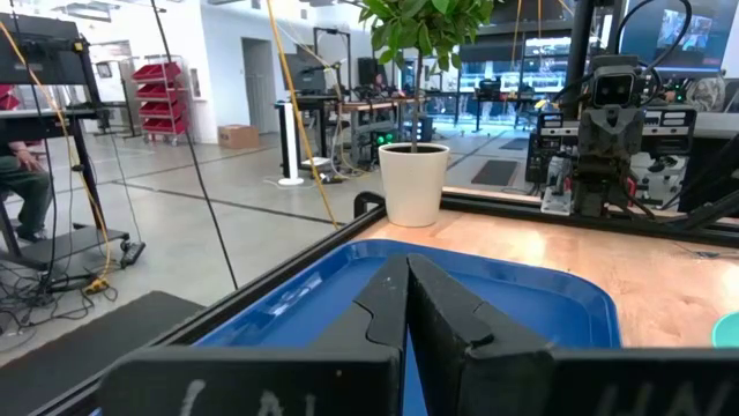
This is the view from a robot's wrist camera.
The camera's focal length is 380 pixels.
How far left/right must the TCP travel to sit in line with the tray located at column 552, row 301?
A) 20.4 cm left
B) 20.4 cm right
B
What's the remaining forward stroke to the tray located at column 552, row 301?
A) 28.5 cm
B) 13.4 cm
A
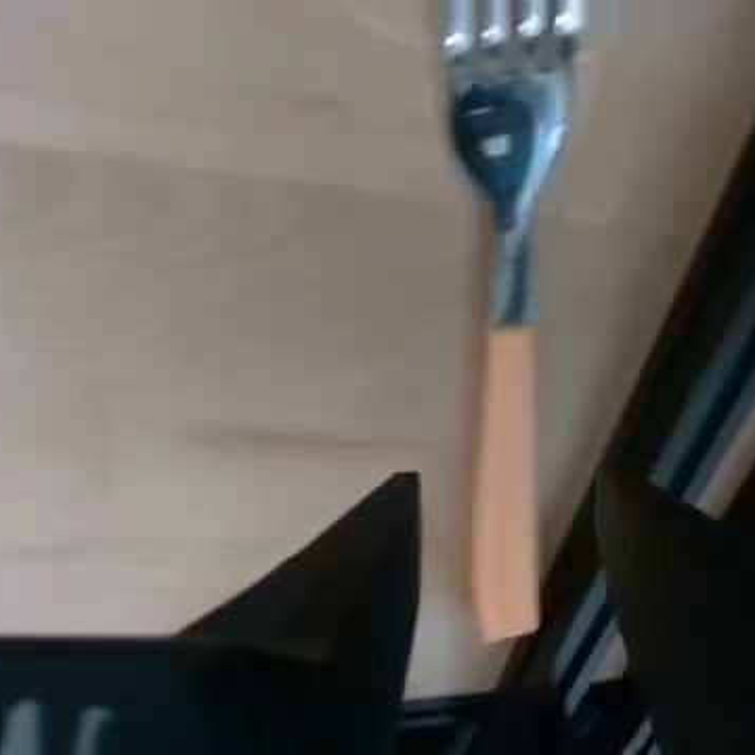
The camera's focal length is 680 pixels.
How far left/right must the TCP travel to sit in line with the fork?
0.2 cm right
What's the remaining forward stroke to the fork?
A) 7.0 cm
B) 3.9 cm
B
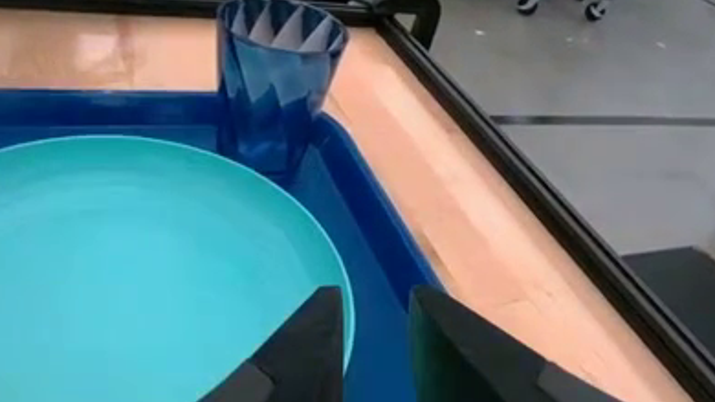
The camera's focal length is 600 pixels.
How far left/right must the TCP travel to sit in line with the cup?
A) 3.4 cm left
B) 3.4 cm right
A
What's the remaining forward stroke to the cup?
A) 96.0 cm
B) 43.1 cm
C) 64.4 cm
D) 28.9 cm
D
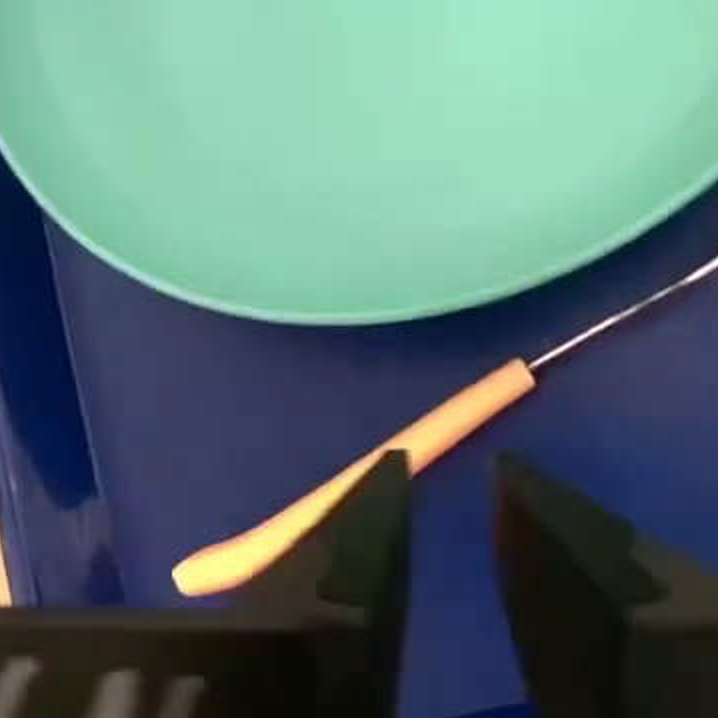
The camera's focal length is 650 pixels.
How far left/right must the TCP travel to sit in line with the orange handle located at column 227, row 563?
A) 5.3 cm right
B) 5.3 cm left
B
What's the remaining forward stroke to the orange handle?
A) 8.4 cm
B) 4.8 cm
B
